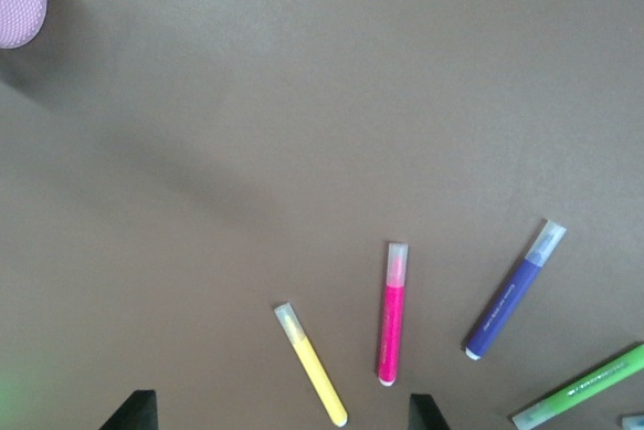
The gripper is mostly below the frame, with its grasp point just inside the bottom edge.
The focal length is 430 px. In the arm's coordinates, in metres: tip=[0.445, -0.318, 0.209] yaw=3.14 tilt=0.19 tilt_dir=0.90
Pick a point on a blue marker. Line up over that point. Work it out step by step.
Blue marker: pixel (551, 236)
Where the gripper would land: (327, 270)
Gap right in the picture ≈ 0.178 m
Gap up in the picture ≈ 0.032 m
Picture right, in the arm's axes = (cos(yaw), sin(yaw)) = (cos(3.14), sin(3.14)) = (-1.000, 0.002)
Picture up, in the arm's axes = (-sin(yaw), cos(yaw)) = (-0.002, -1.000)
Move = gap right × picture right + gap up × picture up = 0.178 × (-1.000, 0.002) + 0.032 × (-0.002, -1.000) = (-0.178, -0.032) m
Goal = tip + move = (0.445, -0.318) + (-0.178, -0.032) = (0.267, -0.350) m
Length of the move = √((-0.178)² + (-0.032)²) = 0.181 m
Lined up before moving (within 0.02 m)? 0.181 ≥ 0.02, so no
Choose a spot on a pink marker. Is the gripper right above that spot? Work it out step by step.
Pink marker: pixel (393, 296)
Where the gripper would land: (327, 270)
Gap right in the picture ≈ 0.057 m
Gap up in the picture ≈ -0.020 m
Picture right, in the arm's axes = (cos(yaw), sin(yaw)) = (cos(3.14), sin(3.14)) = (-1.000, 0.002)
Picture up, in the arm's axes = (-sin(yaw), cos(yaw)) = (-0.002, -1.000)
Move = gap right × picture right + gap up × picture up = 0.057 × (-1.000, 0.002) + (-0.020) × (-0.002, -1.000) = (-0.057, 0.020) m
Goal = tip + move = (0.445, -0.318) + (-0.057, 0.020) = (0.388, -0.298) m
Length of the move = √((-0.057)² + 0.020²) = 0.060 m
Lined up (within 0.02 m)? 0.060 ≥ 0.02, so no
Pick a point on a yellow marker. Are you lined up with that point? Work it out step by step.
Yellow marker: pixel (288, 320)
Where the gripper would land: (327, 270)
Gap right in the picture ≈ -0.034 m
Gap up in the picture ≈ -0.044 m
Picture right, in the arm's axes = (cos(yaw), sin(yaw)) = (cos(3.14), sin(3.14)) = (-1.000, 0.002)
Picture up, in the arm's axes = (-sin(yaw), cos(yaw)) = (-0.002, -1.000)
Move = gap right × picture right + gap up × picture up = -0.034 × (-1.000, 0.002) + (-0.044) × (-0.002, -1.000) = (0.034, 0.044) m
Goal = tip + move = (0.445, -0.318) + (0.034, 0.044) = (0.479, -0.274) m
Length of the move = √(0.034² + 0.044²) = 0.056 m
Lined up (within 0.02 m)? 0.056 ≥ 0.02, so no
